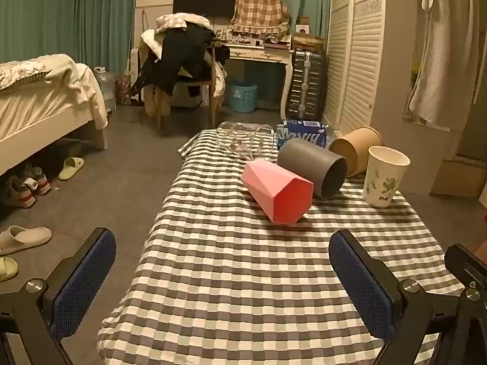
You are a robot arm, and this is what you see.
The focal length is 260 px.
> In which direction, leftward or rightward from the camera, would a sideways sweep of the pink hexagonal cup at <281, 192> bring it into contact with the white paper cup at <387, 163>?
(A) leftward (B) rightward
B
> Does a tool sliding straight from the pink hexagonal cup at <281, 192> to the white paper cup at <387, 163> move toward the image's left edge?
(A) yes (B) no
B
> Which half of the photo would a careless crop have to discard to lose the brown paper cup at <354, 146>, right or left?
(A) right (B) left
A
